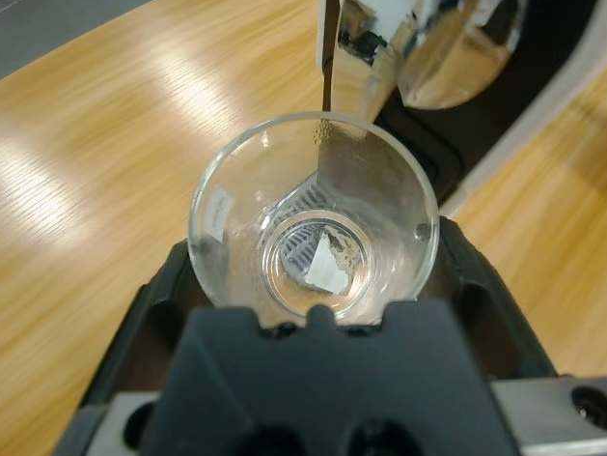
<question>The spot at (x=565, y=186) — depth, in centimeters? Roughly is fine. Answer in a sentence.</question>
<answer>The spot at (x=565, y=186) lies at roughly 26 cm from the camera.</answer>
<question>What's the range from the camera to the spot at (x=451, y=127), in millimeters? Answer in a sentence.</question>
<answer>From the lens, the spot at (x=451, y=127) is about 110 mm away.</answer>
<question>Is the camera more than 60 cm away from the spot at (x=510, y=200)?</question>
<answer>no</answer>
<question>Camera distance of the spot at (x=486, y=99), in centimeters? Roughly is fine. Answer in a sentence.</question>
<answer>Relative to the camera, the spot at (x=486, y=99) sits at a depth of 9 cm.</answer>
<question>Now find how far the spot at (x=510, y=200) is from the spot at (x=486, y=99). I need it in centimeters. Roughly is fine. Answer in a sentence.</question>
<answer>Measured point to point, the spot at (x=486, y=99) and the spot at (x=510, y=200) are 21 cm apart.</answer>
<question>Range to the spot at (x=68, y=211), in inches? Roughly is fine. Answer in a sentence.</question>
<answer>The range from the camera to the spot at (x=68, y=211) is 10 in.</answer>
